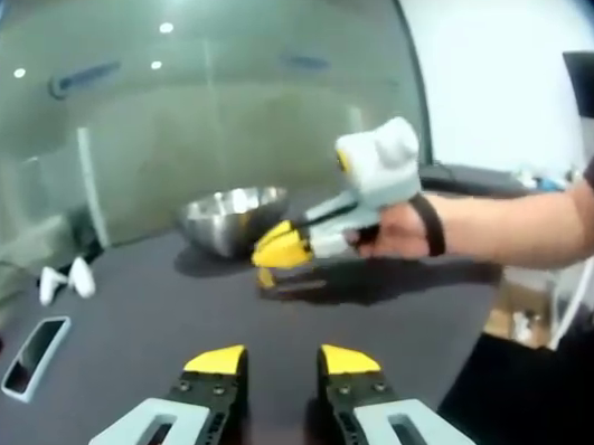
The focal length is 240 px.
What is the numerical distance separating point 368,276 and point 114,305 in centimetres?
36.0

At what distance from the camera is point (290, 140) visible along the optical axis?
795mm

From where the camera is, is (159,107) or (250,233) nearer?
(250,233)

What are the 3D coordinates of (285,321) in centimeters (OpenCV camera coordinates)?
(-1.0, 9.9, 22.3)

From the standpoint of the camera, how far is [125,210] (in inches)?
22.19

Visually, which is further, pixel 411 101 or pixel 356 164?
pixel 411 101

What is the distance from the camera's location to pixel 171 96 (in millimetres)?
556

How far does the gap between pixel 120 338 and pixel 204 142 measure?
59.6cm

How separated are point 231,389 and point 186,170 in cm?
68.3

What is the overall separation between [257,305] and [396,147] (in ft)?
0.71

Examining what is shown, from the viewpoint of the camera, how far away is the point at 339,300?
0.808 ft

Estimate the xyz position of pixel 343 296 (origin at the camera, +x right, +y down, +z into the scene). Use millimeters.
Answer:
(53, 81, 250)

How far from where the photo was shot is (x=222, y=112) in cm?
65.1

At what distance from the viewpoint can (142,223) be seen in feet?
1.98

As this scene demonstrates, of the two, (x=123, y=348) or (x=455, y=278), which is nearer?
(x=123, y=348)

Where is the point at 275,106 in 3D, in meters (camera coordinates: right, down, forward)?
(-0.067, -0.394, 0.737)

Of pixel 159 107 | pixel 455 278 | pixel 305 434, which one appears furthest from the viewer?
pixel 159 107

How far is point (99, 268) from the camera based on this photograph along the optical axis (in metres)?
0.39

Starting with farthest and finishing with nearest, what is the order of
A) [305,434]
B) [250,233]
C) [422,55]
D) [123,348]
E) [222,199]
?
[422,55] > [222,199] > [250,233] > [123,348] > [305,434]

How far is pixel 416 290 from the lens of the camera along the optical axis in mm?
238

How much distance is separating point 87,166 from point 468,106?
165.9 cm

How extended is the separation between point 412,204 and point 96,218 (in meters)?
0.76

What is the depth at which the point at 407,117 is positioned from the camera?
3.712 ft
